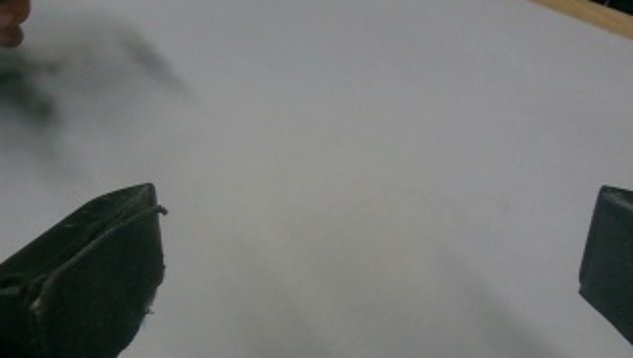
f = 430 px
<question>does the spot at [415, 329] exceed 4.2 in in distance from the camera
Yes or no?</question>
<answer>yes</answer>
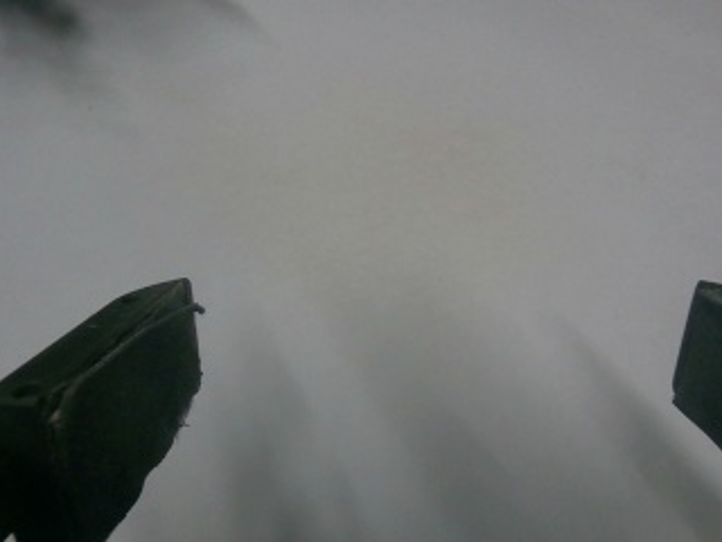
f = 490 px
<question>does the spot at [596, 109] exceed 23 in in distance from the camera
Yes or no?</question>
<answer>no</answer>
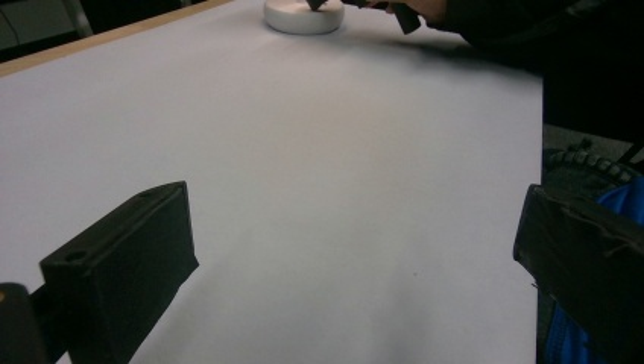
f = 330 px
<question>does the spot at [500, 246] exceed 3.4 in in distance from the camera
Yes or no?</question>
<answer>yes</answer>
